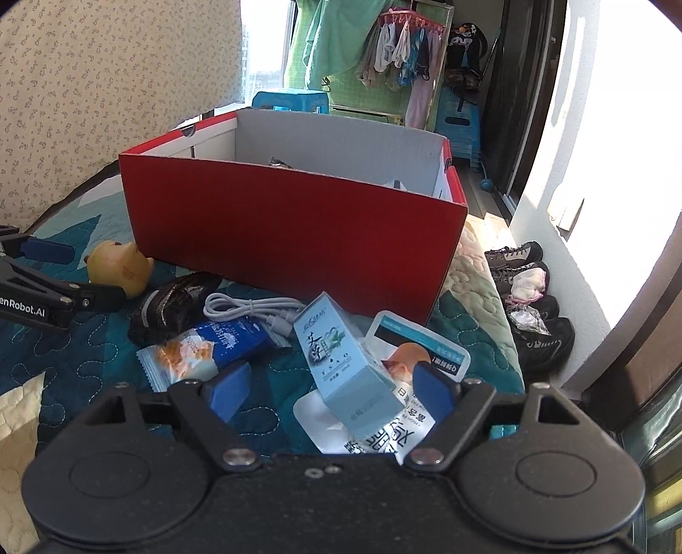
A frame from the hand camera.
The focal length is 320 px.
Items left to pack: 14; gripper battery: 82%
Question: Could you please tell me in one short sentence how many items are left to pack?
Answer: There are 14 items left to pack.

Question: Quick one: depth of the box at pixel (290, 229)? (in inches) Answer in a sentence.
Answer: In camera coordinates, the box at pixel (290, 229) has a depth of 8.3 inches.

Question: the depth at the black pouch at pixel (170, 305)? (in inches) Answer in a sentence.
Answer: The camera depth at the black pouch at pixel (170, 305) is 7.5 inches.

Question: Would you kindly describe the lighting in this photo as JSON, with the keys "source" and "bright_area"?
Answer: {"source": "daylight", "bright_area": "white wall on the right"}

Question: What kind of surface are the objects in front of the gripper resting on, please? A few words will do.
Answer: A quilted patchwork fabric cover

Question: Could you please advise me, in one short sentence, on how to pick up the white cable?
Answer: Grip the coiled bundle gently around its middle so that it stays together and nothing else gets dragged along.

